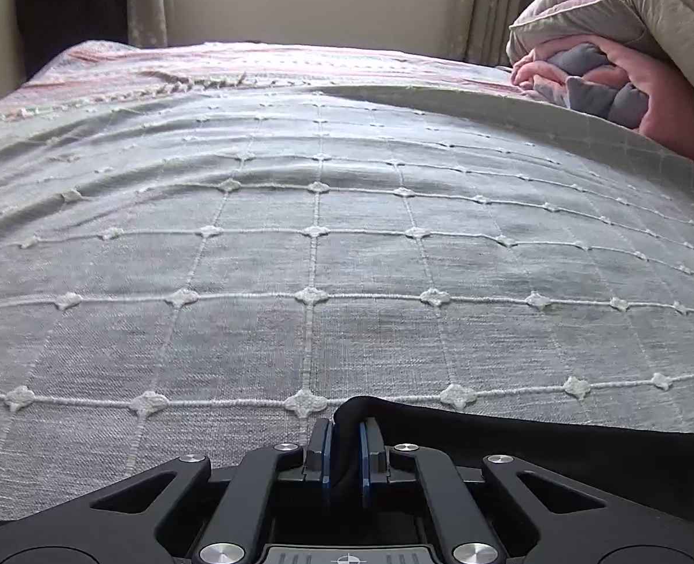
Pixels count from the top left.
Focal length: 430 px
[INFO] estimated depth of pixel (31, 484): 0.131 metres
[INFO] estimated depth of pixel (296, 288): 0.245 metres
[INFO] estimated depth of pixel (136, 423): 0.164 metres
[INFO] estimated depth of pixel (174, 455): 0.155 metres
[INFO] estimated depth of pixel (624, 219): 0.393 metres
